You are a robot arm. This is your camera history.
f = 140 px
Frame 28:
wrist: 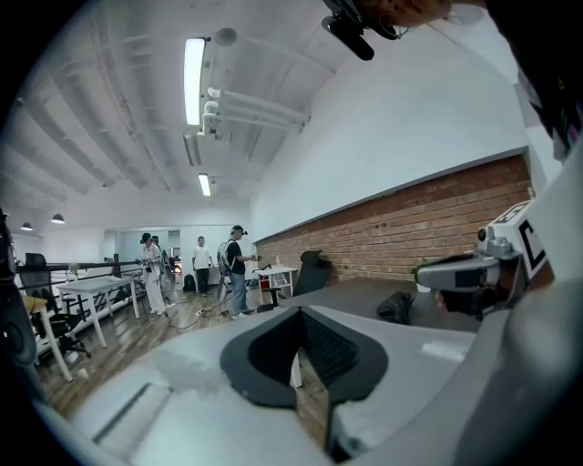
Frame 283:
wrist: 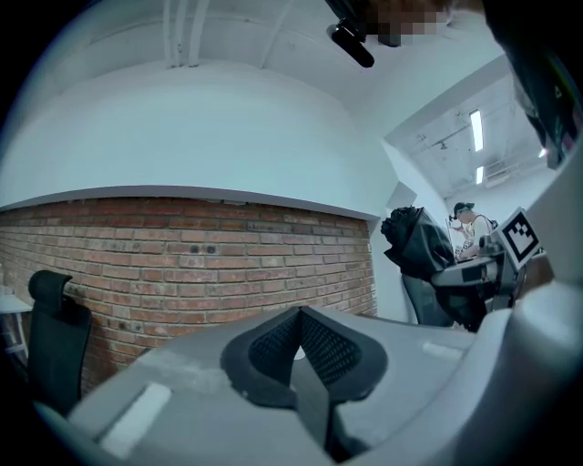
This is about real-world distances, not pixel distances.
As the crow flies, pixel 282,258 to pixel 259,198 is 0.30 m.
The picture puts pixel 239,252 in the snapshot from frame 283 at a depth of 0.59 m.
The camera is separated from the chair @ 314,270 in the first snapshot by 1.53 m.
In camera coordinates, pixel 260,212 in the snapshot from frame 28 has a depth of 3.41 m.
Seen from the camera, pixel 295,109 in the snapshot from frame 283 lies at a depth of 0.79 m.
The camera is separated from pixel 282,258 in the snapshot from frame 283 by 0.67 m.
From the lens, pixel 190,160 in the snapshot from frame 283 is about 0.44 m away.
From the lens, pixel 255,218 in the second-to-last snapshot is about 3.94 m away.
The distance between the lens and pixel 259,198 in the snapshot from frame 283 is 0.59 m.
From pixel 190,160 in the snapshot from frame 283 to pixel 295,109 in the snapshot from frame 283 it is 0.82 m.
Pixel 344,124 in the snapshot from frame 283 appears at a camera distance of 1.02 m.
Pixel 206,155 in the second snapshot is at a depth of 0.48 m.
